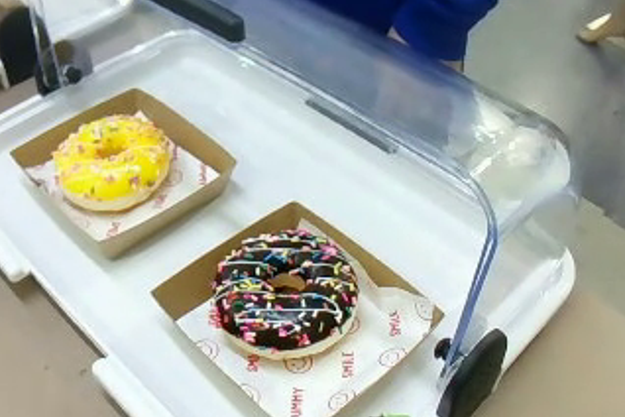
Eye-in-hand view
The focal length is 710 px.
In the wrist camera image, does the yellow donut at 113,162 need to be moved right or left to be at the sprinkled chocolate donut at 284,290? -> Right.
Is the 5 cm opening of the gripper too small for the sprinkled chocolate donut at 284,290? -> Yes.
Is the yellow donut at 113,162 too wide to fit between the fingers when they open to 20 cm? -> No.
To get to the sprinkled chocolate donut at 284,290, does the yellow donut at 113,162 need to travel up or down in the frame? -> Down.
